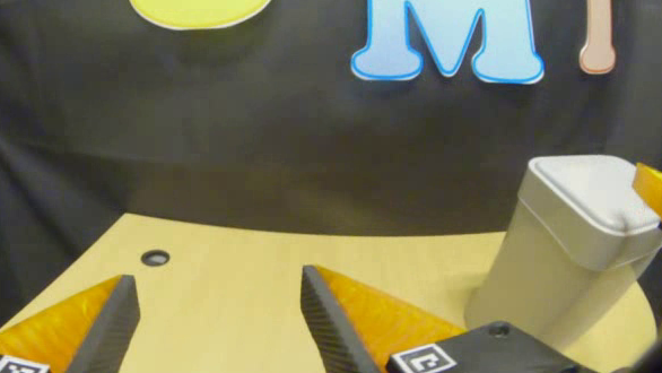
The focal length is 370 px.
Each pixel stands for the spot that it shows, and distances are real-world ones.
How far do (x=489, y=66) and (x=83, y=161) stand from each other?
0.936 meters

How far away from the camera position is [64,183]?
720 millimetres

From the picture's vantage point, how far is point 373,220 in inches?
32.63

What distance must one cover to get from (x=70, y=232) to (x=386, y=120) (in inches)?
33.85

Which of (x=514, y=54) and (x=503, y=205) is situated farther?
(x=503, y=205)

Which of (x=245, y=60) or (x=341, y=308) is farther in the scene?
(x=245, y=60)

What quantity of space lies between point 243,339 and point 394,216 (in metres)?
0.450

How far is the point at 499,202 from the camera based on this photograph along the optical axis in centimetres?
83.9

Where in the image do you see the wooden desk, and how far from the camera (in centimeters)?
[220,369], 45.4 centimeters

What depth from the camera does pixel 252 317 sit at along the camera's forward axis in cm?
57.0

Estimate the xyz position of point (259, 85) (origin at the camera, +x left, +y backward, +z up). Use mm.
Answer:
(133, -657, 219)

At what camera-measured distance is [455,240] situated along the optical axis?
2.811 ft

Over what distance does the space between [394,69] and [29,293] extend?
1.329 metres

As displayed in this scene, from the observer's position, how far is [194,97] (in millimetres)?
654

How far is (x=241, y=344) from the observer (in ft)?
1.667

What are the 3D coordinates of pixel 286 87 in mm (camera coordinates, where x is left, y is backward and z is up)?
(81, -664, 213)

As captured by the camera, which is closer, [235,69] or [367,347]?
[367,347]

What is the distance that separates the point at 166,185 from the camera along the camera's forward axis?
746 millimetres
